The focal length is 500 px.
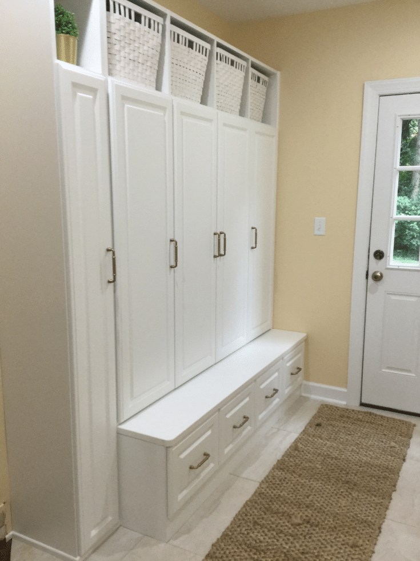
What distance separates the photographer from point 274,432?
296 centimetres

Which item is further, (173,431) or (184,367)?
(184,367)

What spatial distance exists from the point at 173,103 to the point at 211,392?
1370mm

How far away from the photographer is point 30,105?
1.72 m

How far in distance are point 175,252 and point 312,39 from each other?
1.85 m

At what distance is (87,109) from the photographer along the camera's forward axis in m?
1.76

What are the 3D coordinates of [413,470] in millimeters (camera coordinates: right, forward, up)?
(1058, 2578, -988)

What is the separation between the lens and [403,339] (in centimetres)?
317

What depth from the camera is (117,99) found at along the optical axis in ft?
6.16

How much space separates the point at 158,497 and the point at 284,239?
6.54 feet

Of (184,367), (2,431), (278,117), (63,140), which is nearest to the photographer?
(63,140)

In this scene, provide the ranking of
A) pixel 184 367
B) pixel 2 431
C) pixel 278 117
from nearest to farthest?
pixel 2 431
pixel 184 367
pixel 278 117

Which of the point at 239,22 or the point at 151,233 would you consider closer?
the point at 151,233

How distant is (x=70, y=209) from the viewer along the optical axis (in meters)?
1.72

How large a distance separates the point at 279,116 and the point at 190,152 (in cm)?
121

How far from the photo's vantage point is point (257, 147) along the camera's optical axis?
10.0ft

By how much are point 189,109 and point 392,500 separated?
6.80 feet

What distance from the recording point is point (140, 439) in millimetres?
1999

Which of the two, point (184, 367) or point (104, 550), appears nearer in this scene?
point (104, 550)

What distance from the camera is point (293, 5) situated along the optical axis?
3.04 meters

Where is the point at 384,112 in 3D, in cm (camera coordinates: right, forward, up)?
(107, 304, 103)

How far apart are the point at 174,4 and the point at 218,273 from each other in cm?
152

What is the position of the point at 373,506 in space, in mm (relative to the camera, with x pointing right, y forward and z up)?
(747, 2266, -1033)
